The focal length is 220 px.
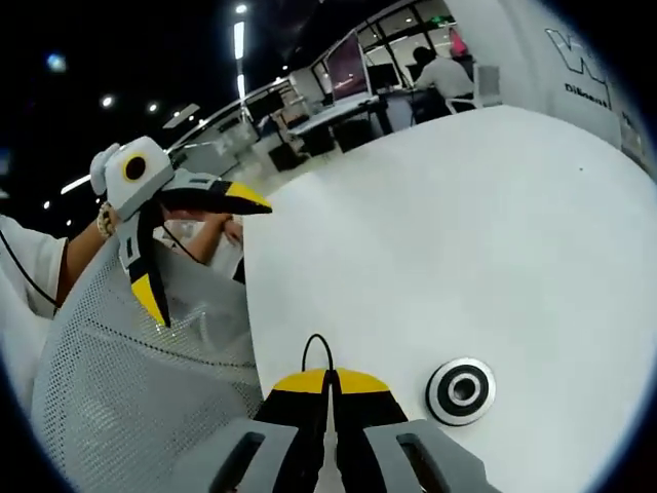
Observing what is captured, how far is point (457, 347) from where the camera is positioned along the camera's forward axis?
124 millimetres

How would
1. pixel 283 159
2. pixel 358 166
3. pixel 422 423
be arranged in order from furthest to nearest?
pixel 283 159
pixel 358 166
pixel 422 423

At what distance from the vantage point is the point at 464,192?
231 millimetres

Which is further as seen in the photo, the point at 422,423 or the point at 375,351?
the point at 375,351

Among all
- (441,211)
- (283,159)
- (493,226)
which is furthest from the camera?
(283,159)

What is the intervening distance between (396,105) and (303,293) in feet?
6.21

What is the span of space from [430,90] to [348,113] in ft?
4.81

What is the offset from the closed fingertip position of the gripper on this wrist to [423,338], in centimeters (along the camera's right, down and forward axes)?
(6.2, -0.4, 1.4)

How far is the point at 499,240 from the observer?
0.540 ft

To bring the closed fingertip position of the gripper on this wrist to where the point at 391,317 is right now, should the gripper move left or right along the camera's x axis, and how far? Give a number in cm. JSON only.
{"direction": "right", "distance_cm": 4.3}

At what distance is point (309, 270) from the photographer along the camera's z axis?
0.24 meters

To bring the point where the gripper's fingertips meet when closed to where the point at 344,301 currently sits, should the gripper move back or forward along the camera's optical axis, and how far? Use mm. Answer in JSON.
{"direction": "forward", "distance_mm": 66}

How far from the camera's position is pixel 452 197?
9.14 inches

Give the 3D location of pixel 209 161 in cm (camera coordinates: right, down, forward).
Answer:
(-267.0, -213.8, 388.7)

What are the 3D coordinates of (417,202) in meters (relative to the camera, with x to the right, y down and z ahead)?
(0.107, -0.070, 0.250)

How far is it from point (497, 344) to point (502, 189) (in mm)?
208

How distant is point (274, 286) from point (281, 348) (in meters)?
0.08

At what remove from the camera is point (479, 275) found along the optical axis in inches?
6.00

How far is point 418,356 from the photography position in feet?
0.43

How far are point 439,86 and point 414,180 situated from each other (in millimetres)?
1698

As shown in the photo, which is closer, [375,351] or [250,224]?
[375,351]

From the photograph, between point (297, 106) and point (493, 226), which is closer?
point (493, 226)

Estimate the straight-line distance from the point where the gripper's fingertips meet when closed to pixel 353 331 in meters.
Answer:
0.04

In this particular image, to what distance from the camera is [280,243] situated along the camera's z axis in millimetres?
302

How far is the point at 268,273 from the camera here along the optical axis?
26.5 centimetres

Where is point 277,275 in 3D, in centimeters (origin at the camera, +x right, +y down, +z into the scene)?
(-6.4, 2.0, 25.4)

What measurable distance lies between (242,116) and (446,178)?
490.9 cm
